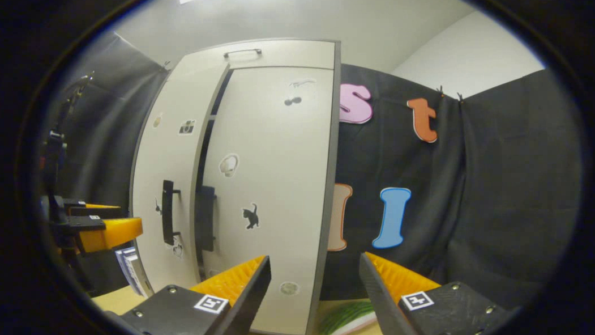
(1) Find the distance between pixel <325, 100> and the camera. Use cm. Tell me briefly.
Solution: From the lens, pixel <325, 100> is about 38.0 cm away.
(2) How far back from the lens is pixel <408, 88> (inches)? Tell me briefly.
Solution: Measured from the camera, pixel <408, 88> is 29.7 in away.
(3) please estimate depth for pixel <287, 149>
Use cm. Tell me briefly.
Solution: Pixel <287, 149> appears at a camera distance of 36.7 cm.
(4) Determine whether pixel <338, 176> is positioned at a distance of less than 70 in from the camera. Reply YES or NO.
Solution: YES
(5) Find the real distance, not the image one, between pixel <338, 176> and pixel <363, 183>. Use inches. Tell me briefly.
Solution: Measured in 3D, the distance from pixel <338, 176> to pixel <363, 183> is 4.6 in.
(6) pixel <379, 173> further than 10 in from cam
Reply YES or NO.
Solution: YES
